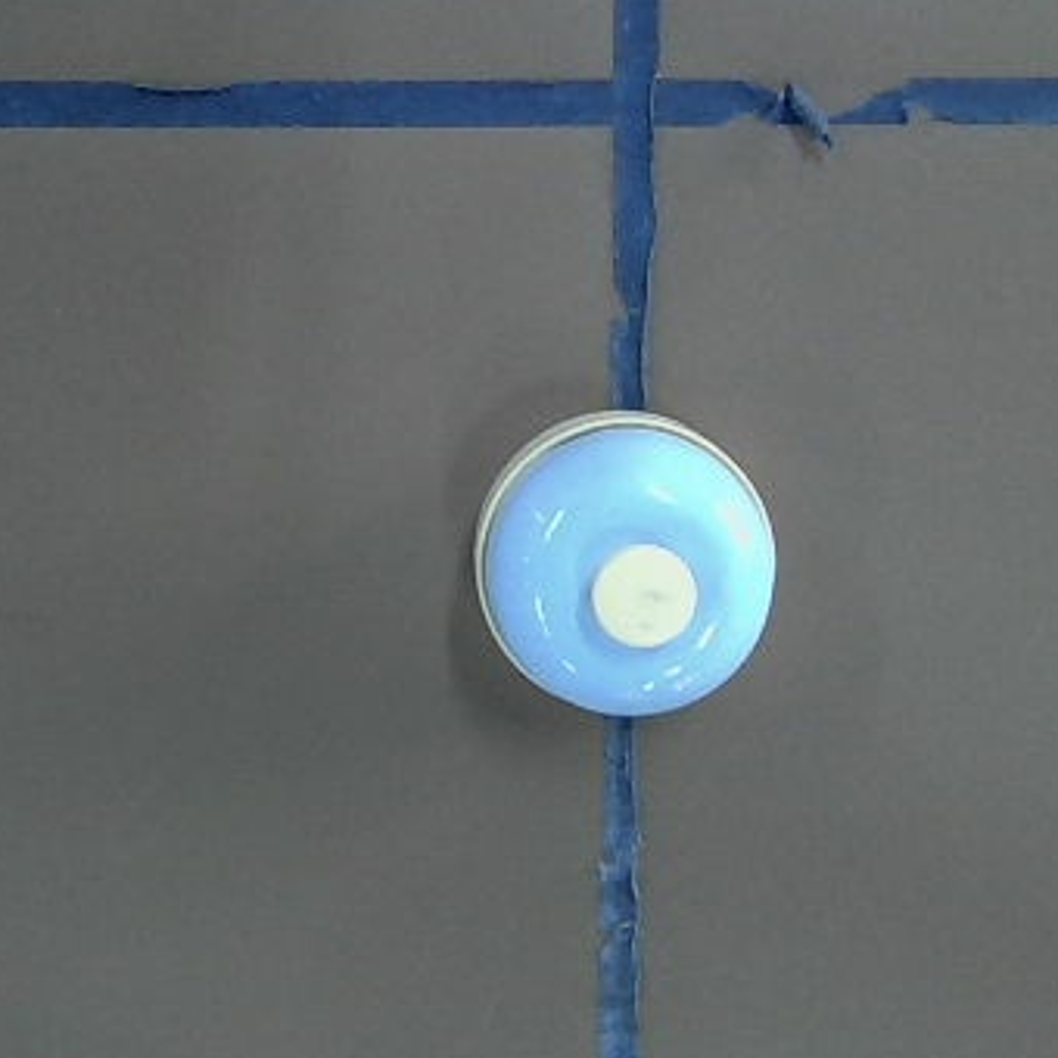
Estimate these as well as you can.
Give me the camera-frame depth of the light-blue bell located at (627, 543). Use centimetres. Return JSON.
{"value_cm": 28.2}
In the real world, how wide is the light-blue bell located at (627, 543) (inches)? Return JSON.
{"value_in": 2.4}
